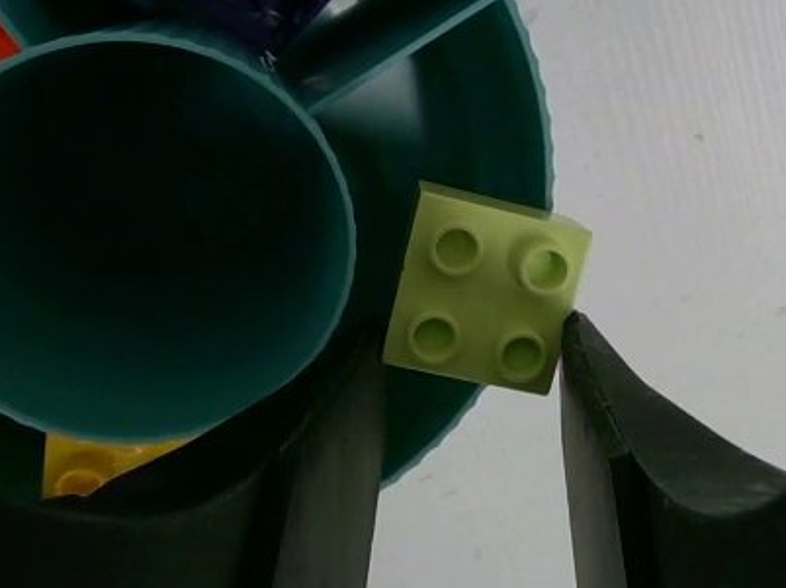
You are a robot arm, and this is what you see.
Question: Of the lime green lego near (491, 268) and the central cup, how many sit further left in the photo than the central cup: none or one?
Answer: none

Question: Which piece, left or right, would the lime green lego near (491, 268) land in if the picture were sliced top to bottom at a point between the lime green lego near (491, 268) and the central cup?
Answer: right

